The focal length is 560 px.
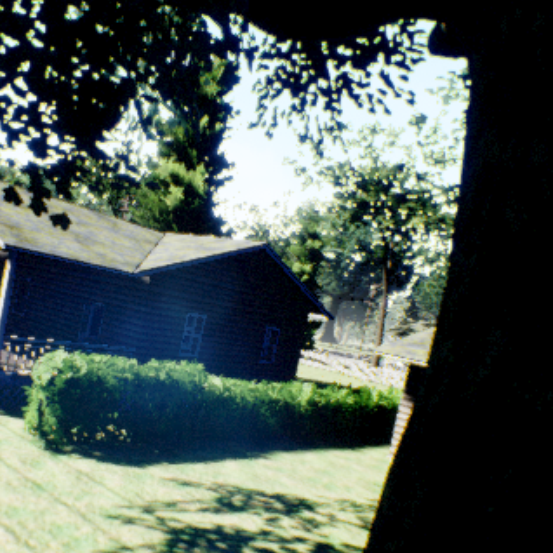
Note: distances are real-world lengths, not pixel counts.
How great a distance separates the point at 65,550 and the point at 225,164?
1237 inches

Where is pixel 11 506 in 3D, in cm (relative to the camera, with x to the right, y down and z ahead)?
(-444, 388, 851)

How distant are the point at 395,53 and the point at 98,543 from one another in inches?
415

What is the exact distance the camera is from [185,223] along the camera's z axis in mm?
35141

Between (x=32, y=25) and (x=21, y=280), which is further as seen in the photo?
(x=21, y=280)

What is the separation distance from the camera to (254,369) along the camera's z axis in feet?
76.6

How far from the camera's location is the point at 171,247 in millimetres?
21066

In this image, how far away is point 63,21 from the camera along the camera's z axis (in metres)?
4.95

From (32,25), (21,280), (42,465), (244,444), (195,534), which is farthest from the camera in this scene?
(21,280)

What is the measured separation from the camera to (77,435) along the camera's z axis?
12165 millimetres

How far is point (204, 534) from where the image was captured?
9454mm

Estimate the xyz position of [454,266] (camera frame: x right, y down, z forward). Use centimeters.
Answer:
(131, -6, 454)

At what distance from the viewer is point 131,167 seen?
19.6 feet

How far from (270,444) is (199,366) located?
388 centimetres

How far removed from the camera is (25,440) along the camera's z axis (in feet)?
39.6

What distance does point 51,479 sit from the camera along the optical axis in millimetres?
10165

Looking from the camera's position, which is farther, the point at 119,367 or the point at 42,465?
the point at 119,367

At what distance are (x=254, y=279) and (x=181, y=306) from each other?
4.19 metres

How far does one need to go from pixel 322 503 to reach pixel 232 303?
10.0m

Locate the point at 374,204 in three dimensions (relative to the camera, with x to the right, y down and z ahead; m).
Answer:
(8.12, -6.11, 51.13)

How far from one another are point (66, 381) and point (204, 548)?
19.3 ft

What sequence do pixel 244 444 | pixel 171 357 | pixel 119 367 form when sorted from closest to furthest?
pixel 119 367 < pixel 244 444 < pixel 171 357
